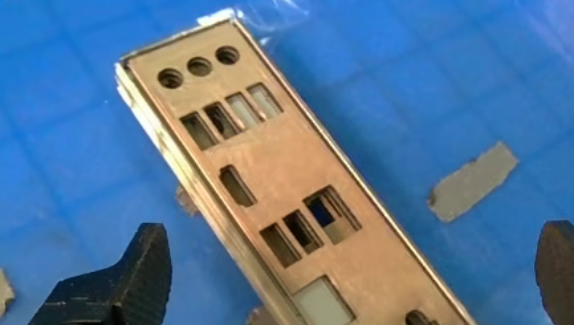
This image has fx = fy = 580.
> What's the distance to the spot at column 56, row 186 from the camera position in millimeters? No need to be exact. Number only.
175
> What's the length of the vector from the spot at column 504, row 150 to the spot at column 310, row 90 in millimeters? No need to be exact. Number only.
77
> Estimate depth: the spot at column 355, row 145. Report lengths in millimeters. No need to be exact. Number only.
205
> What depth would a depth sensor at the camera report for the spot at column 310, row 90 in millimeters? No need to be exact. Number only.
213
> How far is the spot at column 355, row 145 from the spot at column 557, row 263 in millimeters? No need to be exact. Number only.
84
